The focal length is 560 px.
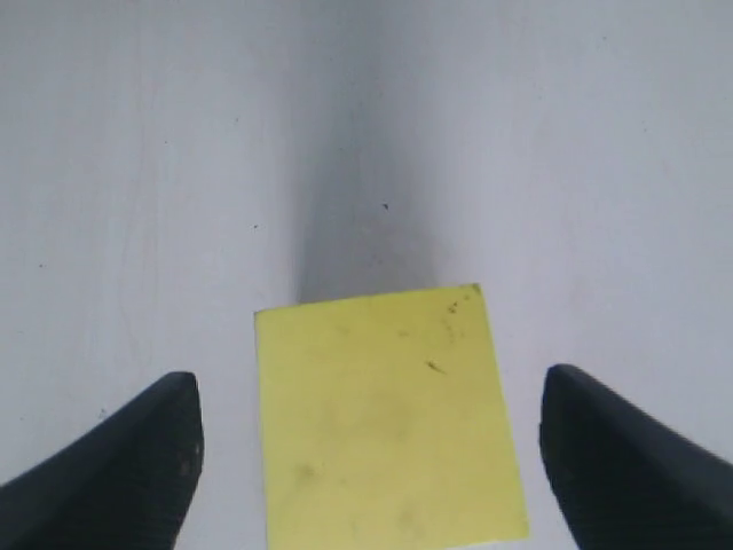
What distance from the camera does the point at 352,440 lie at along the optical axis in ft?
0.48

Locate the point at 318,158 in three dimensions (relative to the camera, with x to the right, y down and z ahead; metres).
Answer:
(-0.026, -0.053, 0.316)

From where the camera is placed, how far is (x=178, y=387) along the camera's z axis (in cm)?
10.4

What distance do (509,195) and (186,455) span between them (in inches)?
9.42

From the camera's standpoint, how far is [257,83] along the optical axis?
333 mm

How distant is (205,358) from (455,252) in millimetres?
138

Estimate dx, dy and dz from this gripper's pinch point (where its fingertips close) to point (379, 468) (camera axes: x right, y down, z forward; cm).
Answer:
(0.2, 2.1, 2.6)

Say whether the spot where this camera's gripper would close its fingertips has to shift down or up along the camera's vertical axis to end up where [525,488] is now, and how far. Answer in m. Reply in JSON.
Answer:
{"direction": "down", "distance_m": 0.073}

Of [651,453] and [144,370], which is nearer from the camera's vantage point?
[651,453]

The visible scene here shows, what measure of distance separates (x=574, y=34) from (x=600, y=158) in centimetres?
8.3

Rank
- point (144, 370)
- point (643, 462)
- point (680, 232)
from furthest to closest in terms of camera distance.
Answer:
point (680, 232) → point (144, 370) → point (643, 462)

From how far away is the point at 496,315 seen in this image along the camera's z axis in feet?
0.94

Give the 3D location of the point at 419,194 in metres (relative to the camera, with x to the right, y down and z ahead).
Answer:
(0.030, -0.032, 0.307)

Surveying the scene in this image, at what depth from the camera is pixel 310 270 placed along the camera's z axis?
0.29 meters

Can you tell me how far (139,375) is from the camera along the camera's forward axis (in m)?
0.28

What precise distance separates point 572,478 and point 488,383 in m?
0.05

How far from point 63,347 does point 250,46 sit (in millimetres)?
198

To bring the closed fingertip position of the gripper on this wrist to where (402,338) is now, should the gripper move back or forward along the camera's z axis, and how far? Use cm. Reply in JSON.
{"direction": "forward", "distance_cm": 3.5}

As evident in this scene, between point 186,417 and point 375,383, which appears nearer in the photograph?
point 186,417

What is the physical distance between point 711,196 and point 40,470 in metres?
0.33

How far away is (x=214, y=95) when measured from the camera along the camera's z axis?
331 millimetres

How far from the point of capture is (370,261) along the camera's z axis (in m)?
0.29

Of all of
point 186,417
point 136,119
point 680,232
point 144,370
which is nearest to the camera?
point 186,417

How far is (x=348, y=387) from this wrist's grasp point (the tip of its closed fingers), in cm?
3.2

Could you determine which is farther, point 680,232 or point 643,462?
point 680,232

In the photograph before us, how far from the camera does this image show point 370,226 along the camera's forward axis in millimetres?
302

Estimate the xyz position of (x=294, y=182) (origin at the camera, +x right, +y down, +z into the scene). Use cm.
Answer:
(-3.9, -3.9, 31.1)
